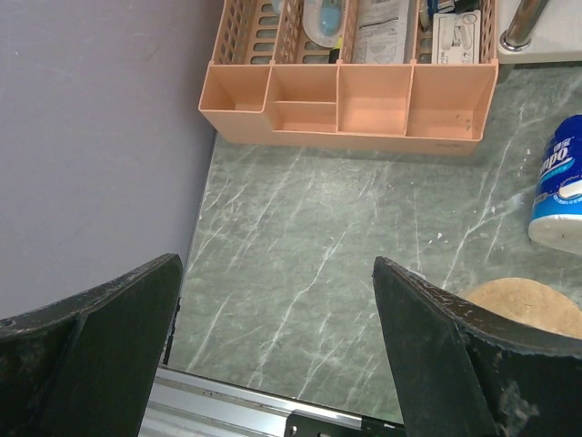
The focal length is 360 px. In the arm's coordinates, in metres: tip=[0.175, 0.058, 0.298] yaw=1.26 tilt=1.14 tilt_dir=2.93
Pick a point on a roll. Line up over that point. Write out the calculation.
Roll: pixel (555, 228)
Where the gripper would land: (344, 299)
Error right in the picture ≈ 0.202 m
Error up in the picture ≈ 0.060 m
Picture right, in the arm's axes = (cos(yaw), sin(yaw)) = (cos(1.26), sin(1.26)) = (0.306, 0.952)
Picture up, in the arm's axes = (-sin(yaw), cos(yaw)) = (-0.952, 0.306)
Move = error right · picture right + error up · picture up = 0.202 · (0.306, 0.952) + 0.060 · (-0.952, 0.306) = (0.005, 0.211) m
Goal = tip + move = (0.175, 0.058) + (0.005, 0.211) = (0.180, 0.269) m
Length of the move = √(0.005² + 0.211²) = 0.211 m
Lined up to begin with (within 0.02 m)? 0.211 ≥ 0.02, so no
